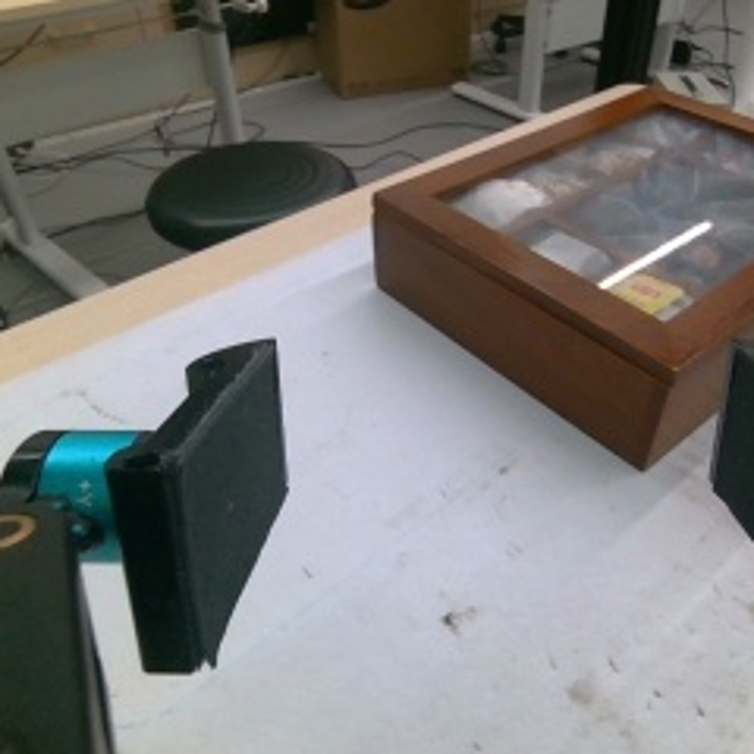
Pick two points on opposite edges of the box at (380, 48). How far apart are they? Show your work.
Real size ~ 56.0 cm
Endpoints: (318, 48), (466, 48)
Size in the image = 466 - 318 = 148 px
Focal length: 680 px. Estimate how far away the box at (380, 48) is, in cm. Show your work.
Depth = focal length * real size / size in the image = 680 * 56.0 / 148 = 257.3 cm
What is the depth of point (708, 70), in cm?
246.2
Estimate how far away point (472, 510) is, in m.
0.284
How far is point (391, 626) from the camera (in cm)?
24.6
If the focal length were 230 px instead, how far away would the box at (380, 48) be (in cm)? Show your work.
Depth = focal length * real size / size in the image = 230 * 56.0 / 148 = 87.0 cm
